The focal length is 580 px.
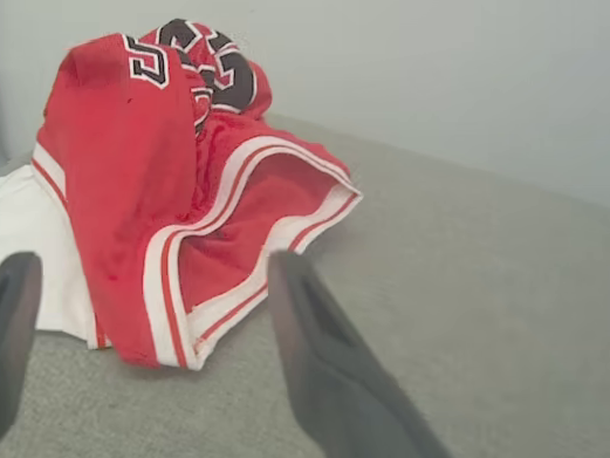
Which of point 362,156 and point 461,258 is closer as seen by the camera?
point 461,258

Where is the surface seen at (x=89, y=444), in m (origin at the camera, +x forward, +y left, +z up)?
(0.215, 0.084, -0.086)

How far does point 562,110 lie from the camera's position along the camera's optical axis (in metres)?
0.68

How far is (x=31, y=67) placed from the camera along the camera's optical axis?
80.8cm

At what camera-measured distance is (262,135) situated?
0.33m

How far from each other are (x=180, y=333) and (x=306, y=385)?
0.17 metres

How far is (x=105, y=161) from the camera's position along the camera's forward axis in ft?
0.93

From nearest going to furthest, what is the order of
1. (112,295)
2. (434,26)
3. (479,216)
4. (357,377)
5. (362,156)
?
(357,377) → (112,295) → (479,216) → (362,156) → (434,26)

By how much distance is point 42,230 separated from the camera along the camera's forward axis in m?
0.30

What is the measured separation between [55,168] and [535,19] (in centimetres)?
52.8

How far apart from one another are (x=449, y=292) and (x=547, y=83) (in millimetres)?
423

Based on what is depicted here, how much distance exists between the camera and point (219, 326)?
0.869 ft

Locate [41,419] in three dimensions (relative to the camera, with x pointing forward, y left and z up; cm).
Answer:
(21.7, 10.6, -7.8)

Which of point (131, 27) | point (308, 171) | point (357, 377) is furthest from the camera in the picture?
point (131, 27)

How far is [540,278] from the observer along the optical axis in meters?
0.37

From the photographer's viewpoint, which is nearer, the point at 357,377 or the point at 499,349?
the point at 357,377

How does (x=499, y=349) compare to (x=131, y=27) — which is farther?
(x=131, y=27)

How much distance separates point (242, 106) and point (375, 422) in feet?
1.06

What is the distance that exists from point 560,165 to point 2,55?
770 mm

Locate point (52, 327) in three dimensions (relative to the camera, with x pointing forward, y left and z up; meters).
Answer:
(0.249, 0.116, -0.046)

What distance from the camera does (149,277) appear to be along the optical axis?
0.26 metres

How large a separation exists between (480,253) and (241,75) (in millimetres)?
185

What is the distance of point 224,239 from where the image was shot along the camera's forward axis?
31.9 cm
